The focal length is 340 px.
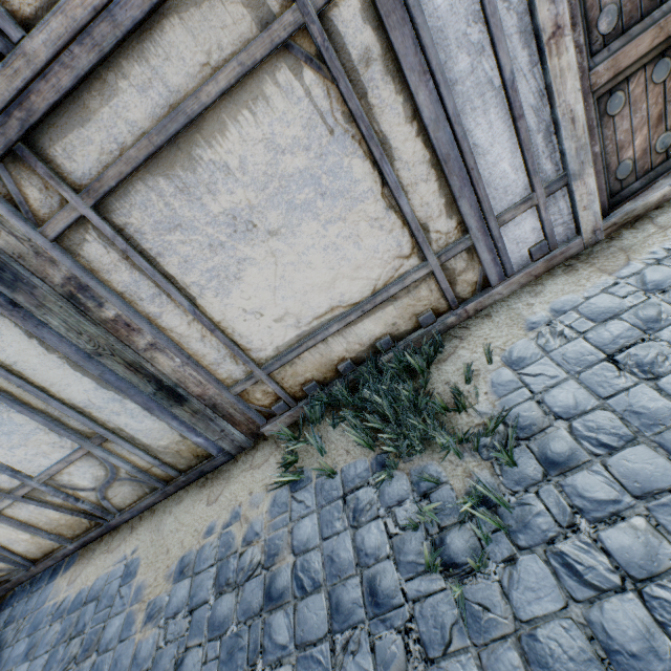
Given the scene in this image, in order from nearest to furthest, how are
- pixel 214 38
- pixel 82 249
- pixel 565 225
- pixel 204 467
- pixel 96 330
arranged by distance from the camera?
1. pixel 214 38
2. pixel 82 249
3. pixel 96 330
4. pixel 565 225
5. pixel 204 467

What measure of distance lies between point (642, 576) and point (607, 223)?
251 centimetres

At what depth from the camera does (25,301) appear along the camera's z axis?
7.85 feet

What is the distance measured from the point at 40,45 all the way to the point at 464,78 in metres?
2.38

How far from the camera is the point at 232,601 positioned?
2.40 metres

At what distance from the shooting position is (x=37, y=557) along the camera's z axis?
3992mm

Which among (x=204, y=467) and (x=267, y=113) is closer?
(x=267, y=113)

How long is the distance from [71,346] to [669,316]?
4162 mm

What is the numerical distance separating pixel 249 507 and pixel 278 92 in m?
3.14

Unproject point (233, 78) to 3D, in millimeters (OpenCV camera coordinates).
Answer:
(-588, -1481, 1931)

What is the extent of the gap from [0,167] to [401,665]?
3.54 metres

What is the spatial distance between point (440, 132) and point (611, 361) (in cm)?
182

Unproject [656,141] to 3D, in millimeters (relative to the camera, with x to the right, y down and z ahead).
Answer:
(2462, -1490, 2570)

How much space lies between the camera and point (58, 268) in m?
2.37

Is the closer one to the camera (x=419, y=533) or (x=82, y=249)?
(x=419, y=533)

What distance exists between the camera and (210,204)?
7.51ft

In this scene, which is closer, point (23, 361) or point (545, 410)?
point (545, 410)

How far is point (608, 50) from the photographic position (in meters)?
2.18

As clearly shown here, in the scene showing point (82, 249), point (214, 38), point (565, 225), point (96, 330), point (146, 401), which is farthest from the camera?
point (146, 401)

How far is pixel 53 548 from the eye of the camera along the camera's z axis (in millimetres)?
3953

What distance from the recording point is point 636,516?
1.55 metres

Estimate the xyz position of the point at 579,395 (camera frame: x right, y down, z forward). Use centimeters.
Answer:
(149, 37, 205)

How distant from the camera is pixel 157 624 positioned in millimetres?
2623
